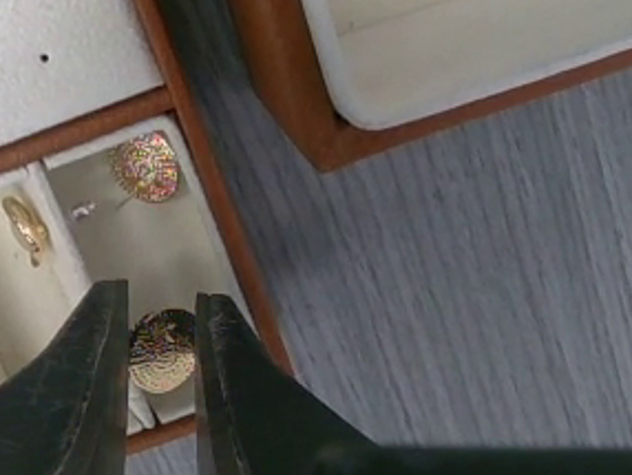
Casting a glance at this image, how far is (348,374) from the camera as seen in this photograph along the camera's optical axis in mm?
189

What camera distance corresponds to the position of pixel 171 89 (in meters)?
0.137

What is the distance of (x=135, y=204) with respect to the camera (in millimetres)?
161

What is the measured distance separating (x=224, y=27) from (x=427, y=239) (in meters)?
0.060

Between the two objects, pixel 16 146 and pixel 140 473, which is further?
pixel 140 473

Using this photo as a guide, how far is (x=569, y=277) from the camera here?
0.192 metres

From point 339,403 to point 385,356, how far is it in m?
0.014

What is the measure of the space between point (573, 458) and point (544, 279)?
0.158 m

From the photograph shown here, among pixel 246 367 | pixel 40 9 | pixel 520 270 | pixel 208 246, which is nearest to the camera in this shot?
pixel 246 367

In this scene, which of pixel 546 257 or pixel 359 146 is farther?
pixel 546 257

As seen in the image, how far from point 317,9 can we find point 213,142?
6.9cm

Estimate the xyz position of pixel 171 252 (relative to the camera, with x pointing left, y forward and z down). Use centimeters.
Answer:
(2.8, 16.6, 0.3)

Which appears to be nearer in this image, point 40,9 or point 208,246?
point 40,9

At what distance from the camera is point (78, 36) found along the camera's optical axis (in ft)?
0.434

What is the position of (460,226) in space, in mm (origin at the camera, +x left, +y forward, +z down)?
(-29, 183, -2)

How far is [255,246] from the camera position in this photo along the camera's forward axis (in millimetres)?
175

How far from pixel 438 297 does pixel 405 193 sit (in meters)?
0.024

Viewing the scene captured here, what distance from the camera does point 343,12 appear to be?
6.17 inches

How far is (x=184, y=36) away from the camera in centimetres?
15.8

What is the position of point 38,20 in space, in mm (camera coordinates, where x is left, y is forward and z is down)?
(43, 130, -34)

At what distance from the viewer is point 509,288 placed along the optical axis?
0.190 meters

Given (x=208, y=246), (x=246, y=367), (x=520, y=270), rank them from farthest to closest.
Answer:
(x=520, y=270), (x=208, y=246), (x=246, y=367)
